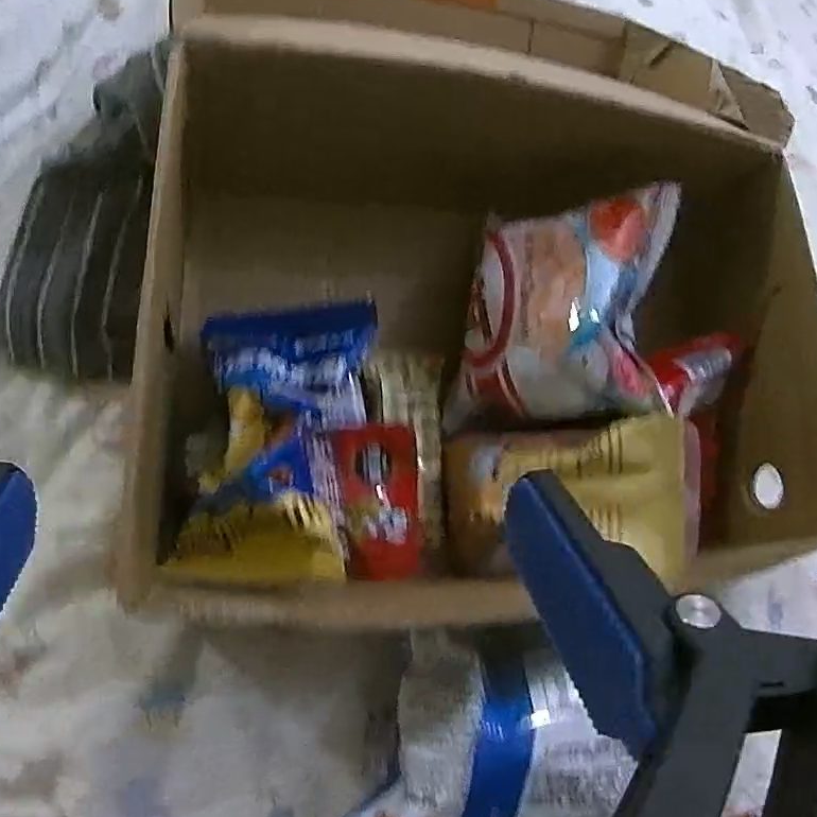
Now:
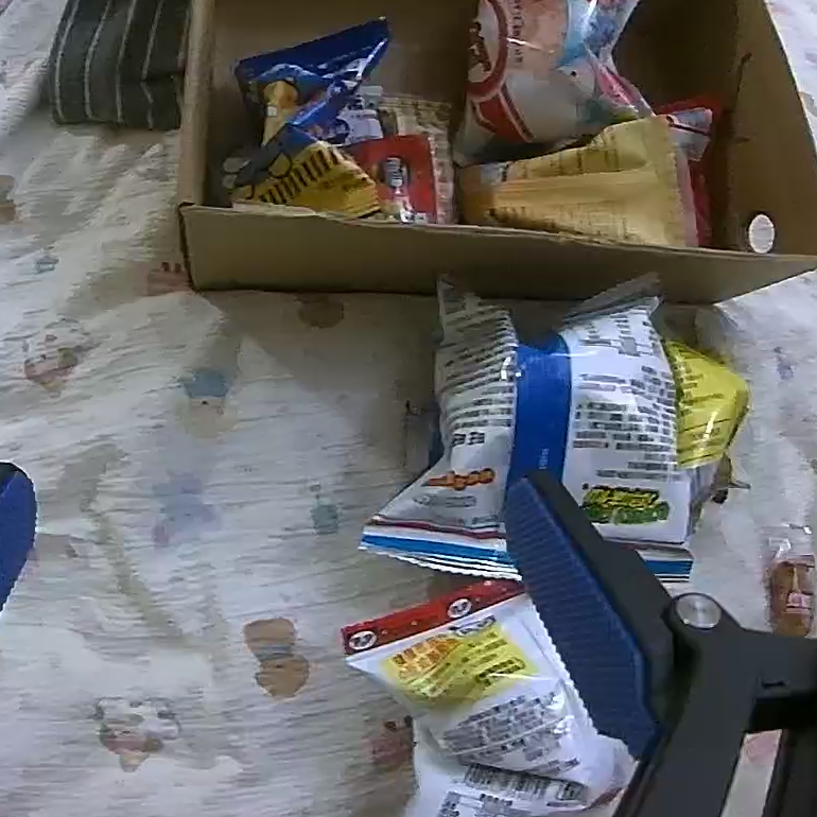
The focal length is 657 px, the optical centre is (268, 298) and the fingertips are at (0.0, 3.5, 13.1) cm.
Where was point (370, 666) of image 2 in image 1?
out of view
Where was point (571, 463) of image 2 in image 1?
[522, 816]
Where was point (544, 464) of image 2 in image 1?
out of view
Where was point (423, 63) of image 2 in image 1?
[415, 309]
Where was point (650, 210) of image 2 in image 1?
[651, 520]
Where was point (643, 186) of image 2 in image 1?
[646, 494]
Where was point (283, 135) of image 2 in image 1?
[246, 478]
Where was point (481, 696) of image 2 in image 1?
out of view
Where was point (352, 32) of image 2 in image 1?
[334, 311]
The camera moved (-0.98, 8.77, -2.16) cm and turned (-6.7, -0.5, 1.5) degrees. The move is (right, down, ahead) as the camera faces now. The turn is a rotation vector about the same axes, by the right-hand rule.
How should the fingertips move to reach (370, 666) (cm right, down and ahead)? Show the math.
In image 1: out of view, so can't triangulate
Estimated depth ≈ 16.6 cm
Right of the camera ≈ 3.0 cm
Down from the camera ≈ 10.6 cm
From the fingertips = (right, down, depth) − fingertips = (3.0, 10.6, 16.6) − (0.0, 3.5, 13.1) = (3.0, 7.1, 3.5) cm
Is that point where the fingertips would close? no
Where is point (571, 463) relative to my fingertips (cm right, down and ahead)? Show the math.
In image 1: (522, 816)
Lens distortion: too large to triangulate
Estimated depth ≈ 17.4 cm
Right of the camera ≈ 8.9 cm
Down from the camera ≈ 4.9 cm
From the fingertips = (right, down, depth) − fingertips = (8.9, 4.9, 17.4) − (0.0, 3.5, 13.1) = (8.9, 1.4, 4.3) cm
Is that point where the fingertips would close? no
